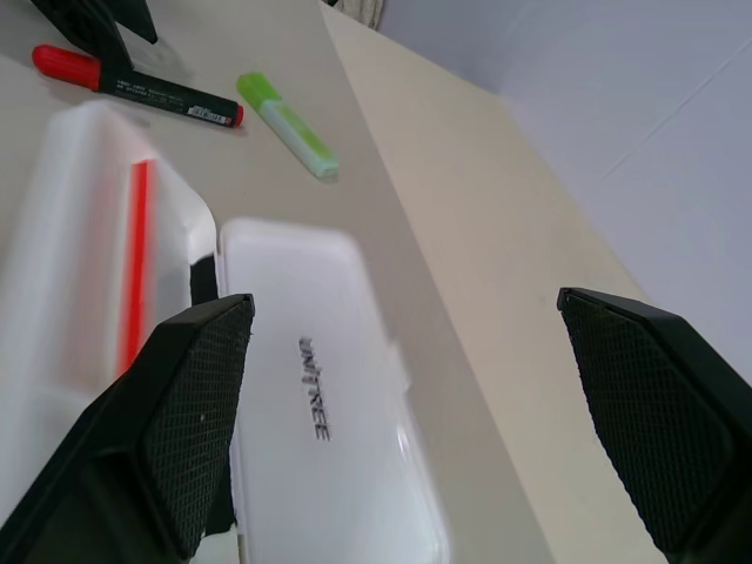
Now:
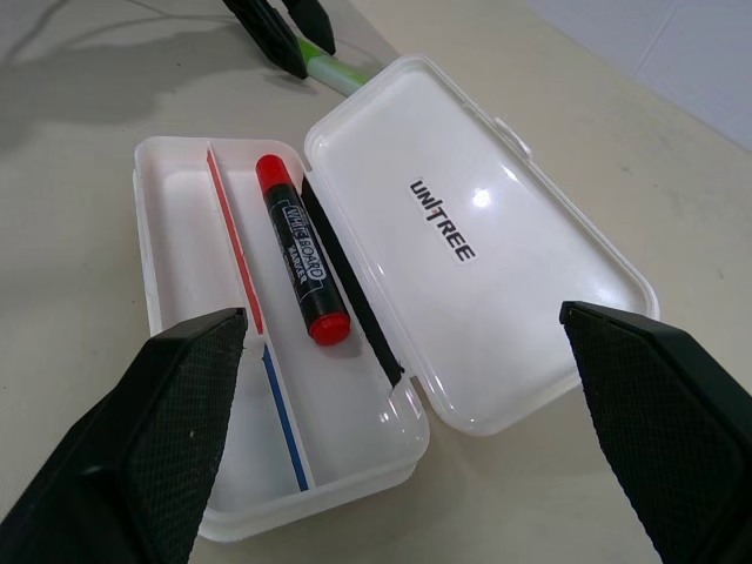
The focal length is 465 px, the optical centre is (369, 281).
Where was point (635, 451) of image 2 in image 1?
on the gripper
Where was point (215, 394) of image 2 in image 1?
on the gripper
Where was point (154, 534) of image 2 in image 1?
on the gripper
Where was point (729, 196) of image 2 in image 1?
hidden
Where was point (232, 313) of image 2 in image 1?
on the gripper
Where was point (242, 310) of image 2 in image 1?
on the gripper
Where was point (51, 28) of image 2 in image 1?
out of view
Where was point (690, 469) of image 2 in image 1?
on the gripper
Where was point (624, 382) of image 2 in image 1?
on the gripper
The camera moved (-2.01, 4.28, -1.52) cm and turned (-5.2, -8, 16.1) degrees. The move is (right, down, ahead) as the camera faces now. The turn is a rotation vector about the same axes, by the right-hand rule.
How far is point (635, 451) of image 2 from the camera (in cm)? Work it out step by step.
Match in image 1: it moves with the camera, so can't triangulate
Depth ≈ 7.5 cm
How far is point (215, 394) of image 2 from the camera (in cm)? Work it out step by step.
Match in image 1: it moves with the camera, so can't triangulate
Depth ≈ 8.2 cm
